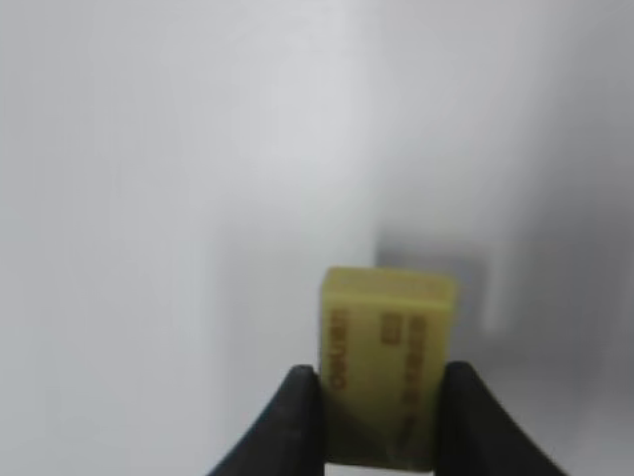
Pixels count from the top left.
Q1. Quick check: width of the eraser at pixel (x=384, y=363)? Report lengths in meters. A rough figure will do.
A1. 0.02m.

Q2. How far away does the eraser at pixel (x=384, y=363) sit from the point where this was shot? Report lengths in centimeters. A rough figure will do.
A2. 10cm.

